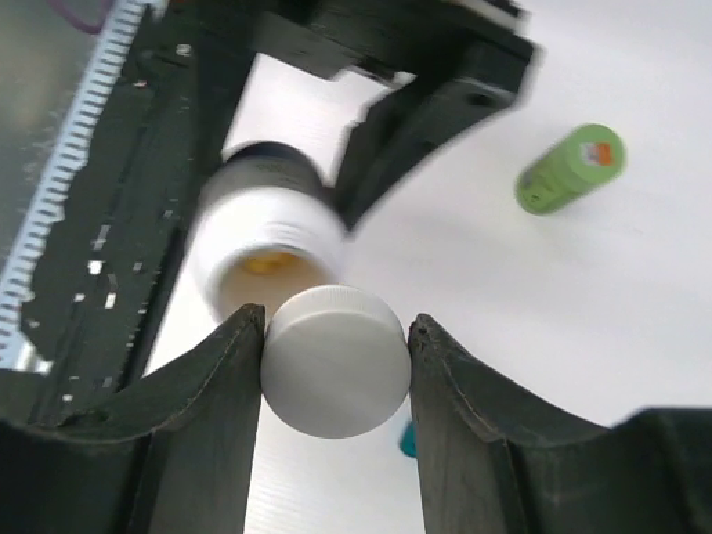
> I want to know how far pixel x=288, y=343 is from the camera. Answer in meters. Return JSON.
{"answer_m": 0.132}
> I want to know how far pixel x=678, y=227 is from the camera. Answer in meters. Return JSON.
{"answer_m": 0.533}
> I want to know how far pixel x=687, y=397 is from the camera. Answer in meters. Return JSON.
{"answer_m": 0.508}
